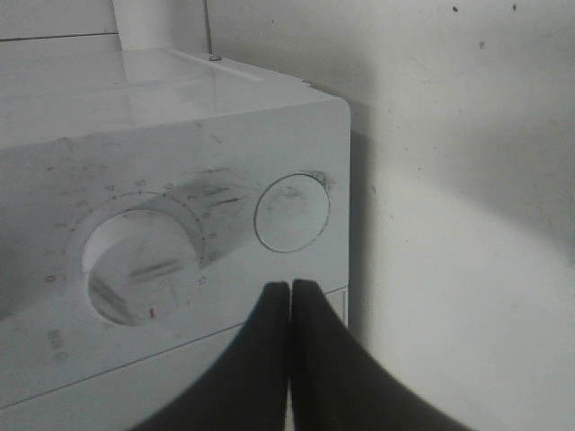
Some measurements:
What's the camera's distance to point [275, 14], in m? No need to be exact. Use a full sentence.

The depth of point [275, 14] is 0.27 m.

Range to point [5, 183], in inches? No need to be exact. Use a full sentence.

The camera sees point [5, 183] at a depth of 5 in.

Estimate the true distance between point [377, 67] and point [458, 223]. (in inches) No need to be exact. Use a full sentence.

Measured in 3D, the distance from point [377, 67] to point [458, 223] is 3 in.

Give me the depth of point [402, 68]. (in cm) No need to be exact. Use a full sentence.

From where the picture was taken, point [402, 68] is about 18 cm away.

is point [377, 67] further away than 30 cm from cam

nope

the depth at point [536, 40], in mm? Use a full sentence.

The distance between the lens and point [536, 40] is 126 mm.

